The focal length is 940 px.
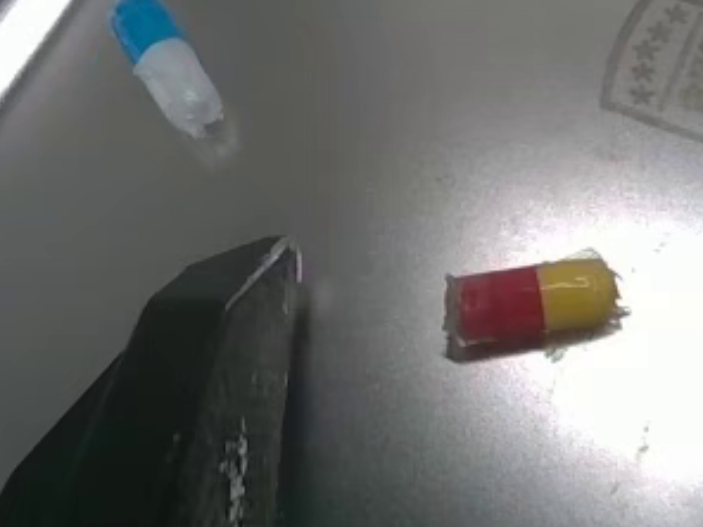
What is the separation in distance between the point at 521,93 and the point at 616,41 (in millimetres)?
15

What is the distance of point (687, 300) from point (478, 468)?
30 mm

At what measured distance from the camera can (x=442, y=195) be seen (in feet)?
0.38

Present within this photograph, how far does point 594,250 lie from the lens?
0.11 m

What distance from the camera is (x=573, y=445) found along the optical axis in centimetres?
10.2

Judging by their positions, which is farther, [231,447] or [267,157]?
[267,157]

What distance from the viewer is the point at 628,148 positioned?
0.11m

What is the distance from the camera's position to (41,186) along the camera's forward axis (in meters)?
0.13

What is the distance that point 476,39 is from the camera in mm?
121

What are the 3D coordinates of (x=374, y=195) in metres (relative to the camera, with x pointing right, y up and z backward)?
(0.003, 0.009, -0.116)

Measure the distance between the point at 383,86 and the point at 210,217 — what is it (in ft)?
0.09

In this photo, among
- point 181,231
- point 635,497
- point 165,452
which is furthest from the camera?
point 181,231

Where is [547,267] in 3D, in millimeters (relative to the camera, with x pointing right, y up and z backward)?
(22, 0, -103)

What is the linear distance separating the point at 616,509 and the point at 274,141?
0.06 metres

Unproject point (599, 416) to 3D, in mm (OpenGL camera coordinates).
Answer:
(27, -17, -103)

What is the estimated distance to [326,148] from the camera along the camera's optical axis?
0.393 feet

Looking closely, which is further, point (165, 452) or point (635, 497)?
point (635, 497)

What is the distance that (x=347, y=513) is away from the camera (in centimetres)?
10.5

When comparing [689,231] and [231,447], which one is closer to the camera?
[231,447]

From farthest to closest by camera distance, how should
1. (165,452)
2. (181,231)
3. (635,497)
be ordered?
(181,231) > (635,497) > (165,452)

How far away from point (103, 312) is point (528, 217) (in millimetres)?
53

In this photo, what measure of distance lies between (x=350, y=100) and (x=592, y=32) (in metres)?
0.03

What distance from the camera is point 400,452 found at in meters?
0.11
